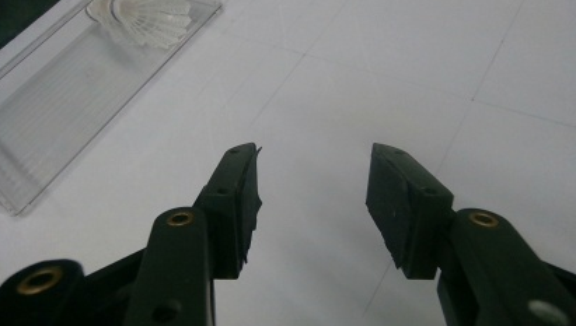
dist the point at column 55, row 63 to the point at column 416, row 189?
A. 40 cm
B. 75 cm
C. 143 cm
A
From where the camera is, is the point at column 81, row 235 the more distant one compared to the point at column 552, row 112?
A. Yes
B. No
A
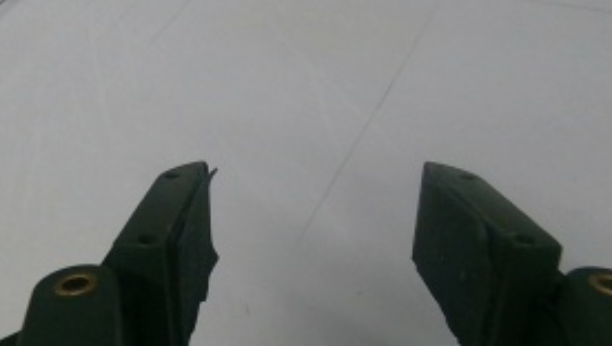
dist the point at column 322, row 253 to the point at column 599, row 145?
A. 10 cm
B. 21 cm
A
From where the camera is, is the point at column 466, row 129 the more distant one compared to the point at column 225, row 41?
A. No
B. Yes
A
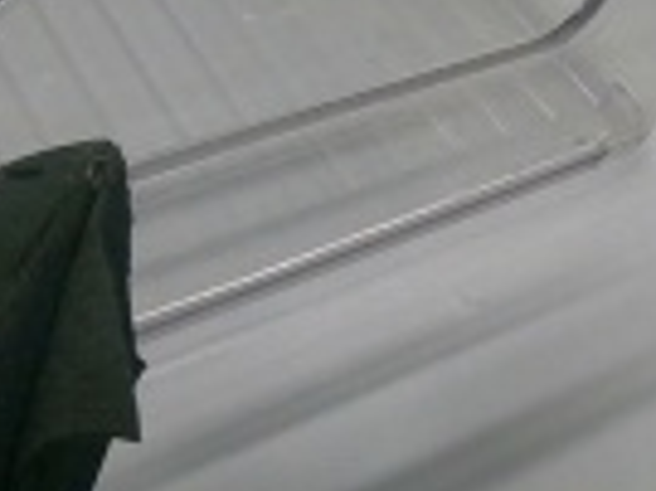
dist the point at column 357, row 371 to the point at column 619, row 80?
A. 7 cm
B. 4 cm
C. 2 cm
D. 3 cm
A
